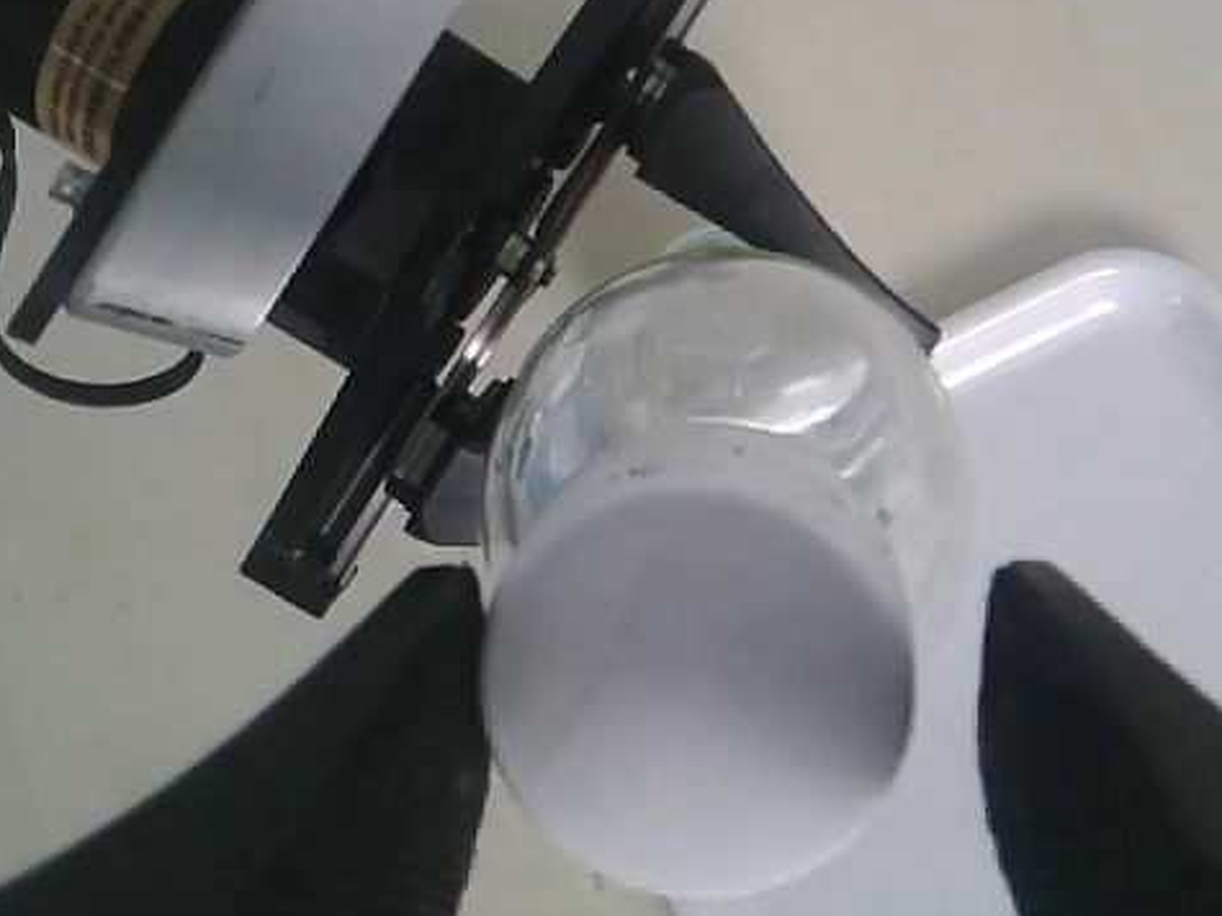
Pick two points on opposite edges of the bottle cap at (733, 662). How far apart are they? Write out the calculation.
True span ≈ 3.4 cm
Edges: (487, 662), (911, 662)
Span in the image = 911 - 487 = 424 px
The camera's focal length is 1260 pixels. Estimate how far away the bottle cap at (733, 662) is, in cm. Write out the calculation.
Distance from the camera = focal length × true span / span in the image = 1260 × 3.4 / 424 = 10.1 cm
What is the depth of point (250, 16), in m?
0.154
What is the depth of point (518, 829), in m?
0.332
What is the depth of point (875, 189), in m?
0.365
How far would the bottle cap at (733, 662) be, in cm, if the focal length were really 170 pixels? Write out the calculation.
Distance from the camera = focal length × true span / span in the image = 170 × 3.4 / 424 = 1.4 cm
